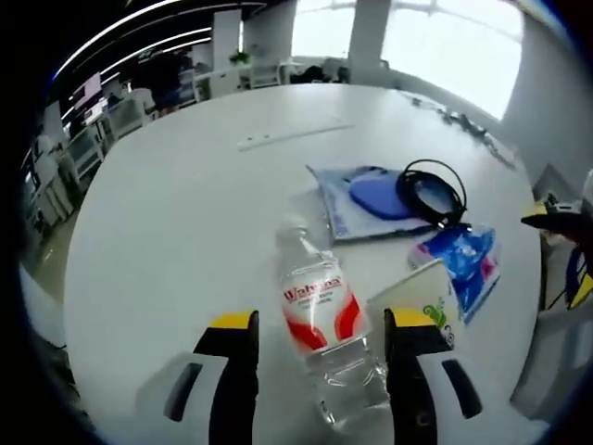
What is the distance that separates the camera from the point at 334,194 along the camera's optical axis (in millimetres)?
235

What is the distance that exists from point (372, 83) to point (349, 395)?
1679mm

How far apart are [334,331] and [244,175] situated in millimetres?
246

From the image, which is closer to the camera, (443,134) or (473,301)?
(473,301)

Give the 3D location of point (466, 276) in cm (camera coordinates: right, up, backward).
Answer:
(15.7, -5.0, -15.7)

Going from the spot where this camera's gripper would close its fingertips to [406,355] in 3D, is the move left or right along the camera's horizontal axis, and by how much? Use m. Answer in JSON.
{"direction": "right", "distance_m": 0.038}

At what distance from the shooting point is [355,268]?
190mm

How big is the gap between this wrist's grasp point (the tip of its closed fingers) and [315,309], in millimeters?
15

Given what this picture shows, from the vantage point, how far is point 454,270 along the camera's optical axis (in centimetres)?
16.3

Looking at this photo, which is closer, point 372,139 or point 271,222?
point 271,222

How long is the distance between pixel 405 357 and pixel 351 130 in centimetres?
45.2

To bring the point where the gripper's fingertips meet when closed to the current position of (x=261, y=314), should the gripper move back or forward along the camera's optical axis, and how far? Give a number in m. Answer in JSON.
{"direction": "forward", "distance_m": 0.029}

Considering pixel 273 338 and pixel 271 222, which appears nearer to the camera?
pixel 273 338

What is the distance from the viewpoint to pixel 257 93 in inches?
25.19

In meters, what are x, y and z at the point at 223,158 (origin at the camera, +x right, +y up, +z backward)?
(-0.159, 0.120, -0.298)

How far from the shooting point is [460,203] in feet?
0.755

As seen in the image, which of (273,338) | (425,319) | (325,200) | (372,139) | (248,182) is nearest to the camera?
(425,319)

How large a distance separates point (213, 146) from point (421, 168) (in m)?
0.414

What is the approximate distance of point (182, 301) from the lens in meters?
0.148

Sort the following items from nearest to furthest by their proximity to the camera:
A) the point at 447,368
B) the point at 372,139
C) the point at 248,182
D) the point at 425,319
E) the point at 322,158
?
the point at 447,368
the point at 425,319
the point at 248,182
the point at 322,158
the point at 372,139

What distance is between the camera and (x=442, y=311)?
10.4 cm

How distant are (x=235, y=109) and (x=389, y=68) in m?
1.435

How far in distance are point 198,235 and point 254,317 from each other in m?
0.143

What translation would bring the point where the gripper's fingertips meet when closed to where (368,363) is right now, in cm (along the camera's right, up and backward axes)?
(4.6, -6.1, -0.7)

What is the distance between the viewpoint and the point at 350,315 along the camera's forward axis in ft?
0.354

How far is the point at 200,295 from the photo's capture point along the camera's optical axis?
155mm

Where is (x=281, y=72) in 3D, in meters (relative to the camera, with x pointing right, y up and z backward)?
(-0.527, 2.357, -2.260)
